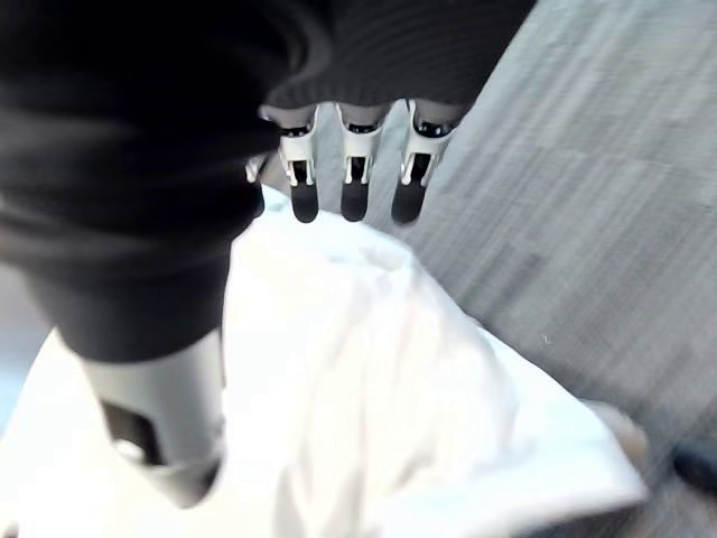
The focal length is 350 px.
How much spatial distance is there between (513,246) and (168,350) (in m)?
0.72

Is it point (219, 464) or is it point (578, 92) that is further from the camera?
point (578, 92)

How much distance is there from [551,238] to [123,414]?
0.72 metres

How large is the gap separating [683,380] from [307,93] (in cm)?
63.4

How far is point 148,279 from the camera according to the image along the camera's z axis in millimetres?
64

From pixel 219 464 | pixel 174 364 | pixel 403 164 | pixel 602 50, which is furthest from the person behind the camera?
pixel 602 50

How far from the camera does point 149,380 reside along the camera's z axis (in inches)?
2.95

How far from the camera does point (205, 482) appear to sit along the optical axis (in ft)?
0.33

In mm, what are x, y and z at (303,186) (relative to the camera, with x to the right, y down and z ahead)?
(-24, -52, 177)

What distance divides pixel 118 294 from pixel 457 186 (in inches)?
33.36

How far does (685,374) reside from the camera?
0.48m

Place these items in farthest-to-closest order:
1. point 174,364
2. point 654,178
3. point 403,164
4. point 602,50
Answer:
1. point 602,50
2. point 654,178
3. point 403,164
4. point 174,364

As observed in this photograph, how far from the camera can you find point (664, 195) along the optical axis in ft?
1.84

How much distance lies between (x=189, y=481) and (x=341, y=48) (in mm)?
109

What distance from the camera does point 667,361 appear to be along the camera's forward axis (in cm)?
49.2

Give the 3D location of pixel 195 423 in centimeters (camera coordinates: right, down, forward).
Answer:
(-3.9, 3.3, 8.8)

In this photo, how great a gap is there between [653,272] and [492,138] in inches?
17.36

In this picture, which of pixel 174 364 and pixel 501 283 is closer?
pixel 174 364

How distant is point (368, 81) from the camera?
71 mm

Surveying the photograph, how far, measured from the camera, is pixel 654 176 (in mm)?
577

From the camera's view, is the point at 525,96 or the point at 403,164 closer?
the point at 403,164

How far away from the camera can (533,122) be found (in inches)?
29.76

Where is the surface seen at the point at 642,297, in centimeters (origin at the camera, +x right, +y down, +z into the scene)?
(44.2, 1.3, 53.3)
